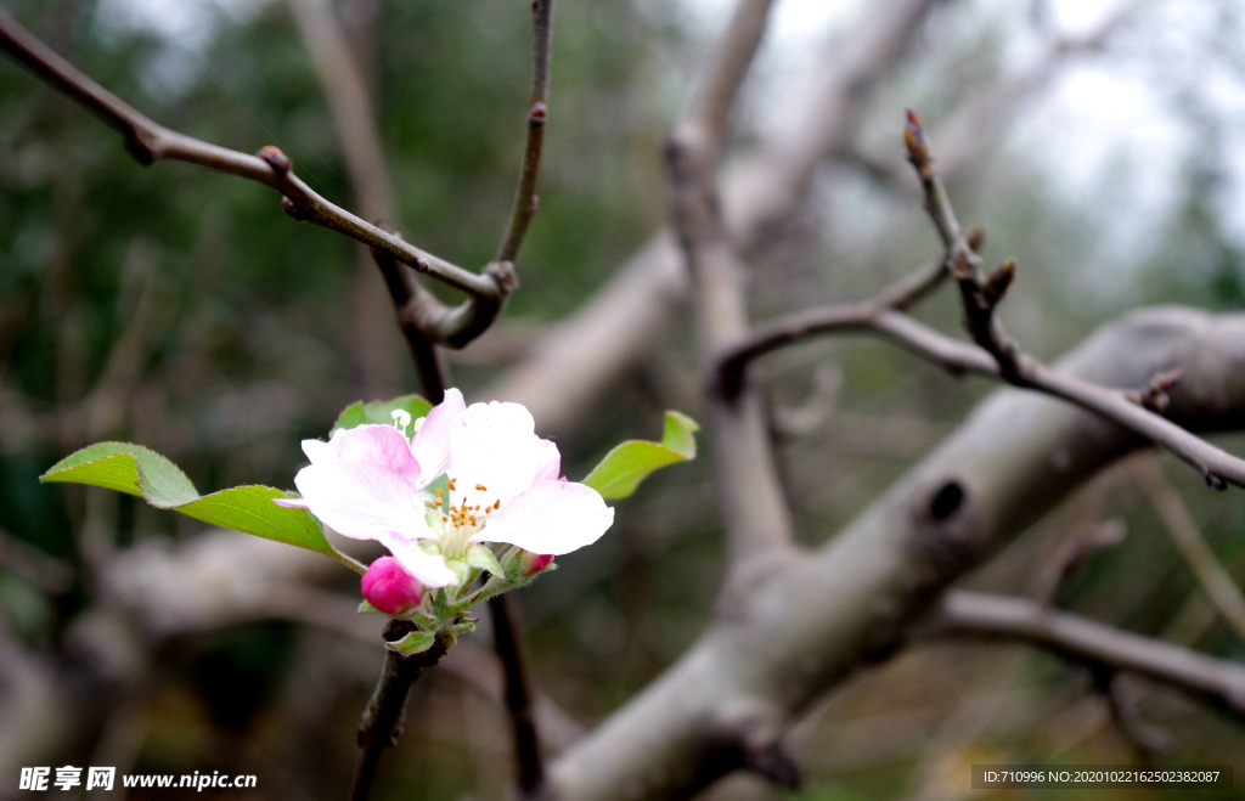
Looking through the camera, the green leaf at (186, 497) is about 14.0 cm away.
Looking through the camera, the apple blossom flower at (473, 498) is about 14.1 cm away.
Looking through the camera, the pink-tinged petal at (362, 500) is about 12.8 cm away.
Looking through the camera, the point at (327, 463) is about 12.7 cm away.
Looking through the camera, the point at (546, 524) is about 13.5 cm away.
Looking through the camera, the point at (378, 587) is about 12.3 cm away.
